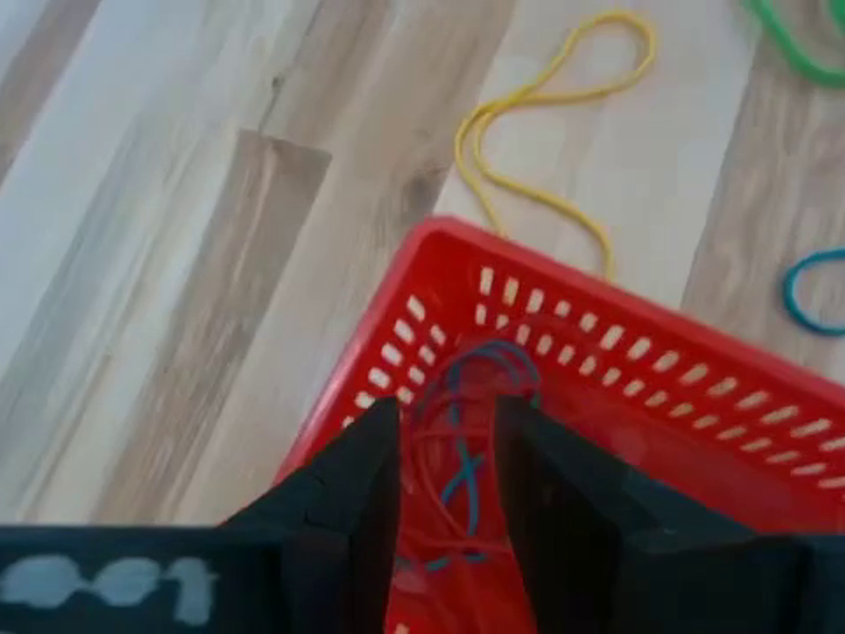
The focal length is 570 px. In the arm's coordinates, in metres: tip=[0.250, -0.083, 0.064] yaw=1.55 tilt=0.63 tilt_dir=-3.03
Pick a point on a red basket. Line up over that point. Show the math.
Red basket: pixel (793, 455)
Spot straight below the gripper: (455, 446)
Error right in the picture ≈ 0.091 m
Error up in the picture ≈ -0.005 m
Picture right, in the arm's axes = (cos(yaw), sin(yaw)) = (cos(1.55), sin(1.55)) = (0.021, 1.000)
Picture up, in the arm's axes = (-sin(yaw), cos(yaw)) = (-1.000, 0.021)
Move = error right × picture right + error up × picture up = 0.091 × (0.021, 1.000) + (-0.005) × (-1.000, 0.021) = (0.007, 0.091) m
Goal = tip + move = (0.250, -0.083) + (0.007, 0.091) = (0.257, 0.008) m
Length of the move = √(0.007² + 0.091²) = 0.091 m
Lined up before moving (within 0.02 m)? 0.091 ≥ 0.02, so no
